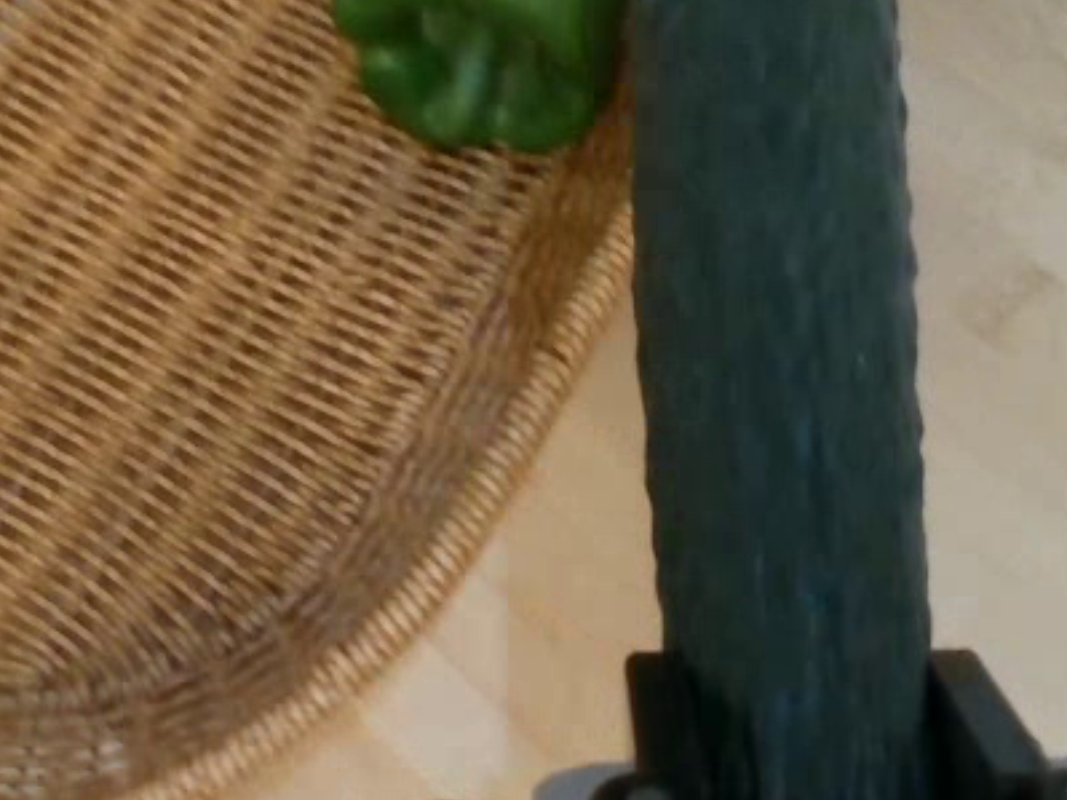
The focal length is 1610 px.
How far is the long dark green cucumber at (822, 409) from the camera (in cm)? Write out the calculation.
Real size: about 2.8 cm
Edge pixels: (648, 423), (917, 402)
Size in the image = sqrt((917 - 648)^2 + (423 - 402)^2) = 270 px
Distance = focal length * real size / size in the image = 1610 * 2.8 / 270 = 16.7 cm
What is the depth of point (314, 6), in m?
0.44
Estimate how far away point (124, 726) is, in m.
0.38
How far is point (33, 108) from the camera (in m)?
0.44
